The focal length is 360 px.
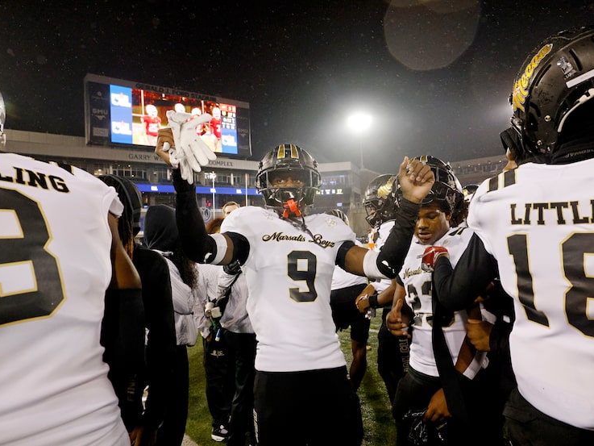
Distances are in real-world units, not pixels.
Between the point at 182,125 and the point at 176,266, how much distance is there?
1.96 m

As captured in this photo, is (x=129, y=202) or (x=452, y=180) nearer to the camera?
(x=129, y=202)

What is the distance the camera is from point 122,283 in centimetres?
169

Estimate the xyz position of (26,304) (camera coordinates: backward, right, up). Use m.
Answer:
(-1.18, -0.89, -0.27)

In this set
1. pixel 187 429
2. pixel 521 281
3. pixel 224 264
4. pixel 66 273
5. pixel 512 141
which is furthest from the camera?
pixel 187 429

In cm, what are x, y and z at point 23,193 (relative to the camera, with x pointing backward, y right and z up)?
(-128, -98, 11)

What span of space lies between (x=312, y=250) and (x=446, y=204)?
1.43 meters

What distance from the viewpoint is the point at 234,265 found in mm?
3156

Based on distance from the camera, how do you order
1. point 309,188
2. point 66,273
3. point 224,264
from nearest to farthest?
1. point 66,273
2. point 224,264
3. point 309,188

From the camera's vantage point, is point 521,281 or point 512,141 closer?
point 521,281

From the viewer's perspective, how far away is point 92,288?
136cm

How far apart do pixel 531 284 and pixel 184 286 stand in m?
3.08

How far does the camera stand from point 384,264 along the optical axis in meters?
2.61

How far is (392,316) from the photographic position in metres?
3.10

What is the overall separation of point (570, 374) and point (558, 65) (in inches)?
54.9

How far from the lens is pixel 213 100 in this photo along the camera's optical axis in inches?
1451

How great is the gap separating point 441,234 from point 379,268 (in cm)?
103

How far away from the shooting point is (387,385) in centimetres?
443

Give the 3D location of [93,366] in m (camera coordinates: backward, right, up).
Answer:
(-1.36, -0.77, -0.54)

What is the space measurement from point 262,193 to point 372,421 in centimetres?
323

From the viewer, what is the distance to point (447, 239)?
3.17m

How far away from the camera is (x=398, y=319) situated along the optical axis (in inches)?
121

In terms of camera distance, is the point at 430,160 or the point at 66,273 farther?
the point at 430,160
